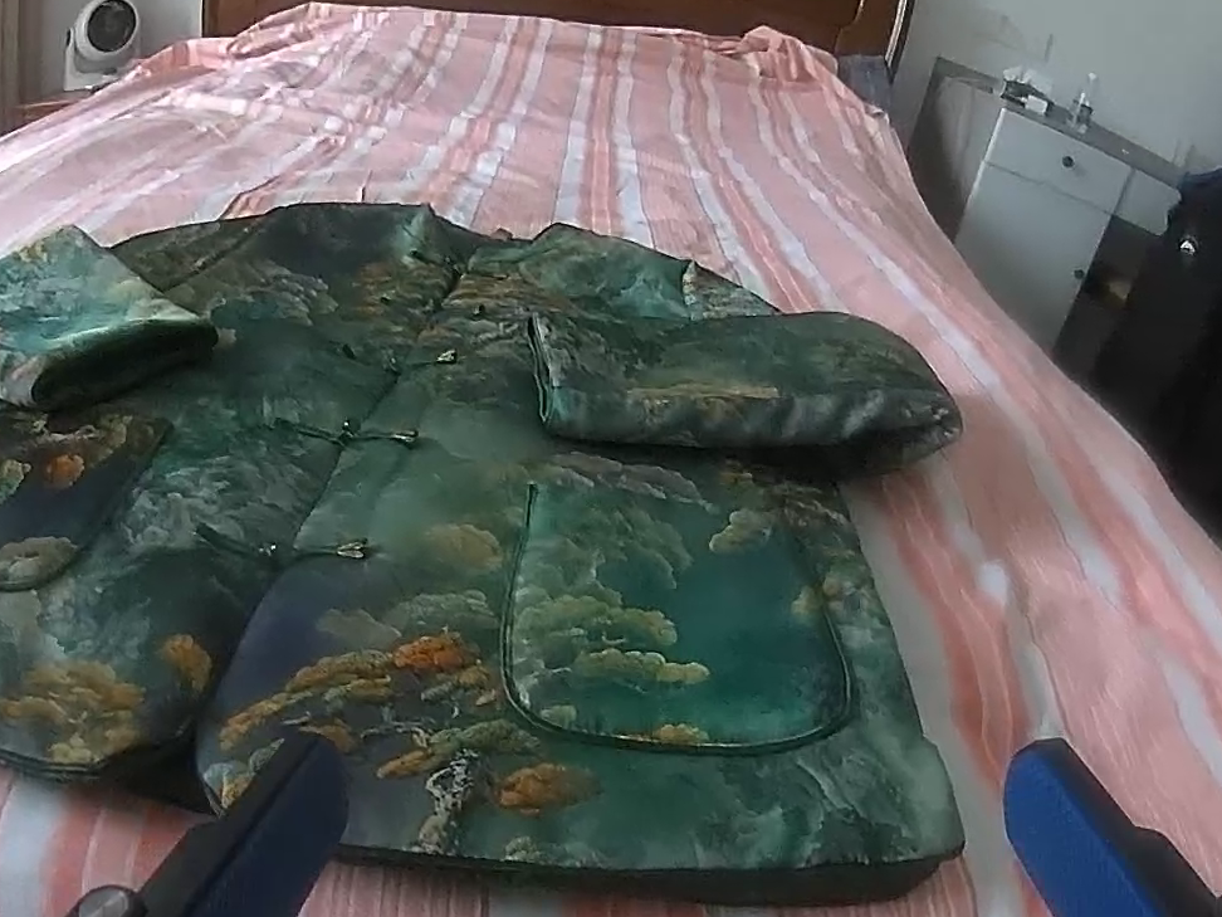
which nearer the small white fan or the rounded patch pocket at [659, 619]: rounded patch pocket
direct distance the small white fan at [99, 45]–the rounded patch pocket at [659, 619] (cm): 233.3
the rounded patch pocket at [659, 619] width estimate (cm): 14.3
